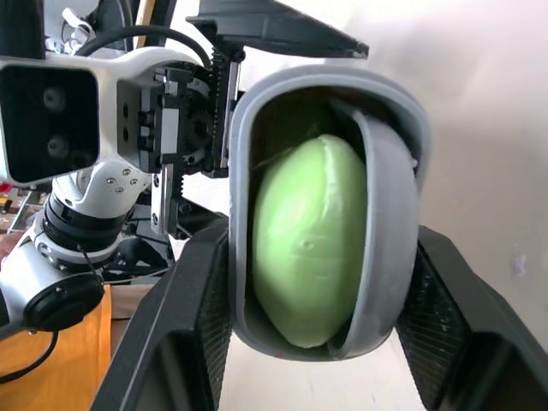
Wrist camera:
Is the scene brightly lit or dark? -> The scene is brightly lit, especially the pale surface.
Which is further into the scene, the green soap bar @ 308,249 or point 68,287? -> point 68,287
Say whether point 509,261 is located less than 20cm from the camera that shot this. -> yes
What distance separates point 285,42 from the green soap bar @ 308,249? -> 6.8cm
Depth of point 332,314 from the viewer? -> 6.6cm
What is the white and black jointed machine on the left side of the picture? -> A robot arm
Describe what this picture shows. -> Black gripper jaws hold a grey container with a smooth green object inside above a pale surface, with a white and black robot arm on the left.
